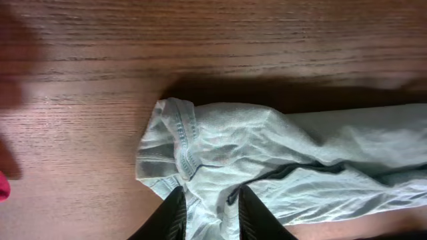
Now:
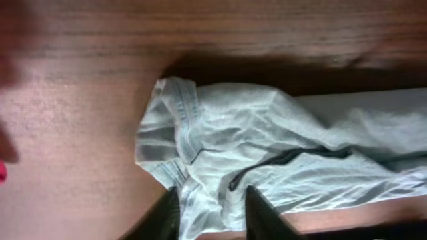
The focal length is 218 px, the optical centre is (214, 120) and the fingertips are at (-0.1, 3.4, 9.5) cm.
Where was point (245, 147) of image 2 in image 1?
[243, 162]
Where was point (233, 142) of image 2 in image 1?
[231, 158]
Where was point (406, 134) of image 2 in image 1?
[398, 149]
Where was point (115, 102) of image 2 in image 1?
[117, 120]
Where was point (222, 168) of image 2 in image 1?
[220, 183]
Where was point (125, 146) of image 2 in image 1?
[126, 161]
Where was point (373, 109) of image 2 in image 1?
[364, 126]
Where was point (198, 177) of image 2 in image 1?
[197, 192]
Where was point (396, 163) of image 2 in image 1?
[389, 176]
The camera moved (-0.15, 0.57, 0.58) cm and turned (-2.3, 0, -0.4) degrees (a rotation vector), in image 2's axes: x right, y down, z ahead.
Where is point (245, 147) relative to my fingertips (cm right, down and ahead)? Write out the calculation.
Same point in image 1: (243, 162)
Lens distortion: small
With the camera's turn undone = (243, 162) rotated by (2.3, 0, 0.4) degrees = (243, 153)
Disparity in y = 153 - 147 = 6 px, too small to triangulate
Depth by eye ≈ 14.7 cm
Right of the camera = (x - centre x) * depth / focal length = (245 - 214) * 14.7 / 218 = 2.1 cm
Down from the camera = (y - centre y) * depth / focal length = (147 - 120) * 14.7 / 218 = 1.8 cm
Offset = (right, down, depth) - fingertips = (2.1, 1.8, 14.7) - (-0.1, 3.4, 9.5) = (2.2, -1.6, 5.2) cm
Would the fingertips close on that exact spot? no
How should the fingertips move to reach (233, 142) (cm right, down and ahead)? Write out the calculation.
Same point in image 1: (231, 158)
Lens distortion: small
With the camera's turn undone = (231, 158) rotated by (2.3, 0, 0.4) degrees = (231, 149)
Disparity in y = 149 - 142 = 7 px, too small to triangulate
Depth by eye ≈ 14.3 cm
Right of the camera = (x - centre x) * depth / focal length = (233 - 214) * 14.3 / 218 = 1.2 cm
Down from the camera = (y - centre y) * depth / focal length = (142 - 120) * 14.3 / 218 = 1.4 cm
Offset = (right, down, depth) - fingertips = (1.2, 1.4, 14.3) - (-0.1, 3.4, 9.5) = (1.3, -2.0, 4.8) cm
Would the fingertips close on that exact spot? no
